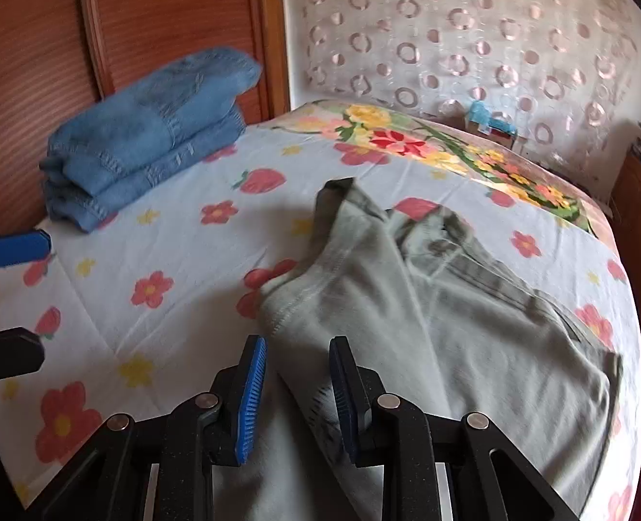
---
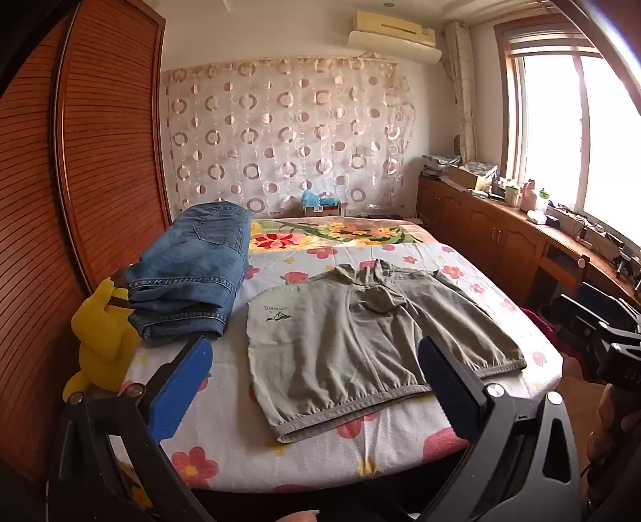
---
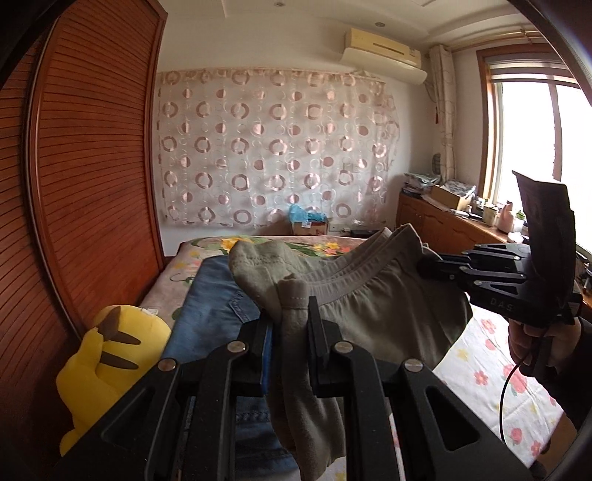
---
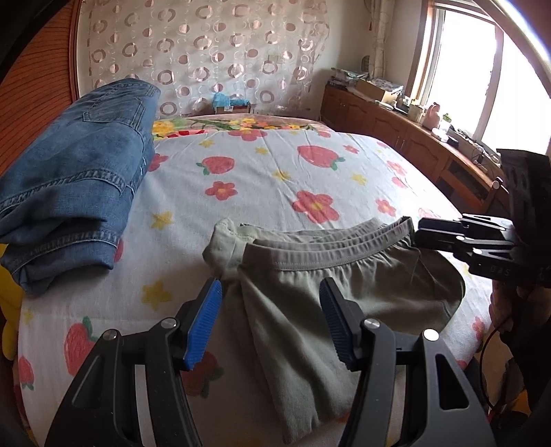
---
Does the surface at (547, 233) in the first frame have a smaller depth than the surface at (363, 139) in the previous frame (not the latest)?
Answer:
yes
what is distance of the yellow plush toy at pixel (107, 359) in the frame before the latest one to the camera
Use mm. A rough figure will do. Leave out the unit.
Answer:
291
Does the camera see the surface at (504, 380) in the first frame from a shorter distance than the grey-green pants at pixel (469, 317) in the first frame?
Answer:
yes
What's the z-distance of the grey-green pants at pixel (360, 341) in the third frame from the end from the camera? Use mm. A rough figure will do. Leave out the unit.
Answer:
309
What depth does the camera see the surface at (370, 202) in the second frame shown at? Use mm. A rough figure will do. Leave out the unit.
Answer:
2083
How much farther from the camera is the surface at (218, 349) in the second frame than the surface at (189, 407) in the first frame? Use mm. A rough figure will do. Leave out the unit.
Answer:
228
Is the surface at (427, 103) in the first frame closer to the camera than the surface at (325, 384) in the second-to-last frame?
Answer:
no
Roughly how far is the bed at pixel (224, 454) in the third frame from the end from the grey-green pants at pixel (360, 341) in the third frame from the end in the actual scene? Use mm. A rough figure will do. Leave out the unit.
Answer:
213
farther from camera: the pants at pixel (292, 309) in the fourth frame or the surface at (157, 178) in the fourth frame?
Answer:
surface at (157, 178) in the fourth frame
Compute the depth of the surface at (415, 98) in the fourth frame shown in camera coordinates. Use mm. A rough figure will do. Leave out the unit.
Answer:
1247
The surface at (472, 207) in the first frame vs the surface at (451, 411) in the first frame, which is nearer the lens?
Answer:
surface at (451, 411) in the first frame
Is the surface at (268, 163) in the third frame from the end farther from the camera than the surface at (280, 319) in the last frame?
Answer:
yes
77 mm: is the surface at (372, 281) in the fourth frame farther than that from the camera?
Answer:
yes
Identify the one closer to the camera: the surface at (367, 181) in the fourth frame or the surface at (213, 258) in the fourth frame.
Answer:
surface at (213, 258) in the fourth frame
